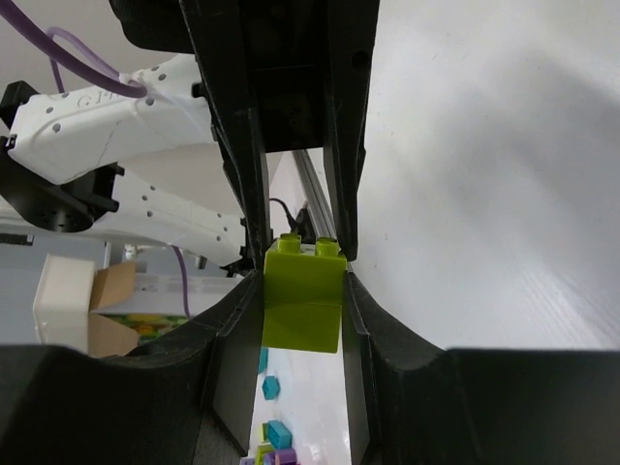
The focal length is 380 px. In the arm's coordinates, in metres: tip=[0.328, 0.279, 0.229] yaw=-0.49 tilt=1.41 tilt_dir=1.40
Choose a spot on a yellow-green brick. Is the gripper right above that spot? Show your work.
Yellow-green brick: pixel (304, 273)
Where the gripper would land: (606, 312)
Error right in the image ≈ 0.002 m
Error up in the image ≈ 0.002 m
Image right, in the arm's axes = (cos(yaw), sin(yaw)) = (cos(-0.49), sin(-0.49)) = (0.882, -0.471)
Image up, in the arm's axes = (-sin(yaw), cos(yaw)) = (0.471, 0.882)
Move = error right × image right + error up × image up = 0.002 × (0.882, -0.471) + 0.002 × (0.471, 0.882) = (0.003, 0.001) m
New position = tip + move = (0.328, 0.279) + (0.003, 0.001) = (0.331, 0.280) m
Distance to move = √(0.003² + 0.001²) = 0.003 m
Lined up (within 0.02 m)? 0.003 < 0.02, so yes
